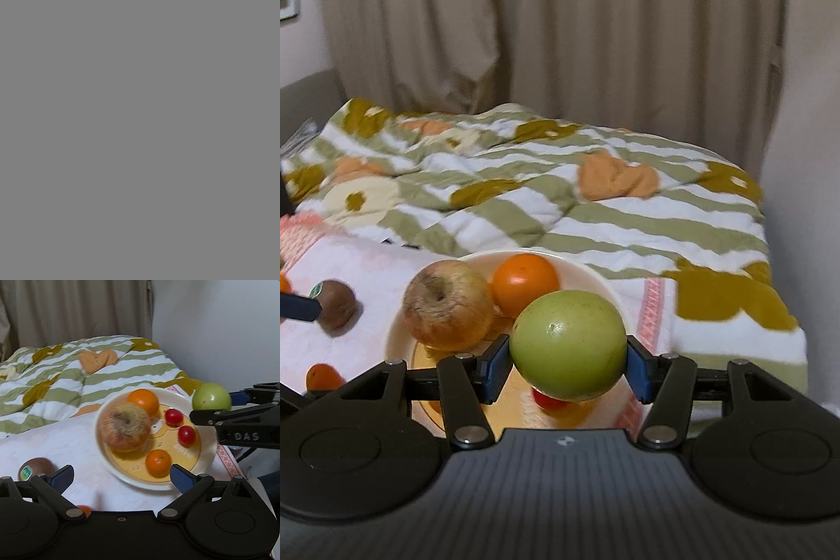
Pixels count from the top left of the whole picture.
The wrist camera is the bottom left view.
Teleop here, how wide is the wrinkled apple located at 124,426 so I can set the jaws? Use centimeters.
6.9 cm
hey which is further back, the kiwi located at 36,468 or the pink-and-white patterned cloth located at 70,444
The pink-and-white patterned cloth
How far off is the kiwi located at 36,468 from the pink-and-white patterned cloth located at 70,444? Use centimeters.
8.2 cm
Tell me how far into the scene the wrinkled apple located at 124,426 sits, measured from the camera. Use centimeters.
20.5 cm
